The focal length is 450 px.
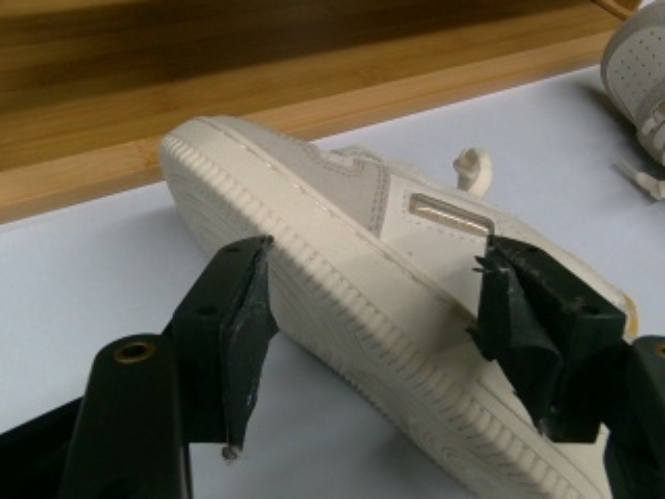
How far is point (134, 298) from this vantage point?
0.563 ft

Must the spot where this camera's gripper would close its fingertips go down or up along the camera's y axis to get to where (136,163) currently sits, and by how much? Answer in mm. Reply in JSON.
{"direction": "up", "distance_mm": 45}

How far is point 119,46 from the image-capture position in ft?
0.836

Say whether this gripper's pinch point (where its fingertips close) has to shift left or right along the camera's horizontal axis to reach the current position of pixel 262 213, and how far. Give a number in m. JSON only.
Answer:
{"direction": "left", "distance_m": 0.029}

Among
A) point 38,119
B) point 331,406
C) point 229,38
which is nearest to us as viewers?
point 331,406

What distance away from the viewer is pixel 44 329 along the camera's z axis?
161 millimetres

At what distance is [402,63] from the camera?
10.91 inches

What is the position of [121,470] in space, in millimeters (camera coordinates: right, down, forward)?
(-22, 23, 47)

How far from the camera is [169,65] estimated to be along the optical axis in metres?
0.250

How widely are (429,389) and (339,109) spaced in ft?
0.586

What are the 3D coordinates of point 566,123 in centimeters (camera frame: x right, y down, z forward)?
(14.2, -7.6, 27.0)

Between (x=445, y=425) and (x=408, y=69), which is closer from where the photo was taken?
(x=445, y=425)

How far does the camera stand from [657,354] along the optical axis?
6.5 cm

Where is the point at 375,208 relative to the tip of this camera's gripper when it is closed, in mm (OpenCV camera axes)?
(0, -17, 8)

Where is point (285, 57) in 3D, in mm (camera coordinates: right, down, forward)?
(-28, -114, 267)

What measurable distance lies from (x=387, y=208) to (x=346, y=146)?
12.0 centimetres

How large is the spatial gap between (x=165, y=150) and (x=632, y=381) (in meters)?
0.130

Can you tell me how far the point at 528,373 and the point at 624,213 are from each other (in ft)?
0.653

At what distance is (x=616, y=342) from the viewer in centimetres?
6.9

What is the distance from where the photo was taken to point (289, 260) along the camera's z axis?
0.339 ft

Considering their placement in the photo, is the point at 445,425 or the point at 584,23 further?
the point at 584,23

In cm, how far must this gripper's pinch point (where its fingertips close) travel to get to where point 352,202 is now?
2.2

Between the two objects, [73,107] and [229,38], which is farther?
[229,38]

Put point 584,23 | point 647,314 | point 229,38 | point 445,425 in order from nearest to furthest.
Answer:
point 445,425 → point 647,314 → point 229,38 → point 584,23

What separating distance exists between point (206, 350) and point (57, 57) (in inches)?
9.81

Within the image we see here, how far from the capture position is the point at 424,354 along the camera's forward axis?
0.094 meters

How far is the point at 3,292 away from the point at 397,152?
7.25 inches
